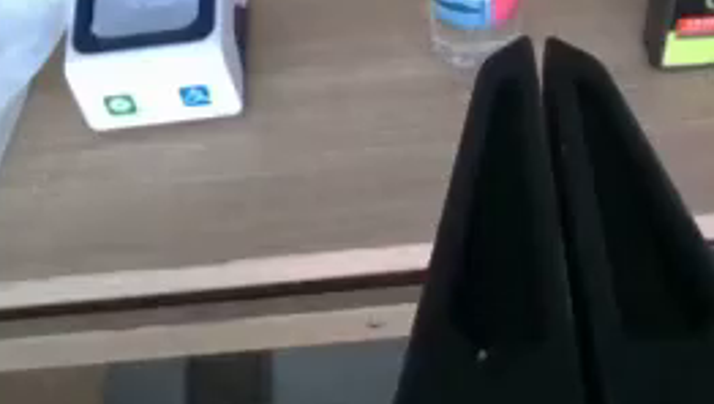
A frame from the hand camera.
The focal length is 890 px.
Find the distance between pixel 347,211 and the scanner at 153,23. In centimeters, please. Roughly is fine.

Roughly 17 cm in a straight line.

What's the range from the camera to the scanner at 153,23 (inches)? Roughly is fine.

22 in, roughly.

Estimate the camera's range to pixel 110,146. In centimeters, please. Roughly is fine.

Approximately 58 cm.

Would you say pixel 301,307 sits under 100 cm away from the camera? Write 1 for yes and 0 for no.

1

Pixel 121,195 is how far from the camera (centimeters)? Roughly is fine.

56 cm or so.

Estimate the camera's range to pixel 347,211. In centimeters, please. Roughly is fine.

That's 54 cm.

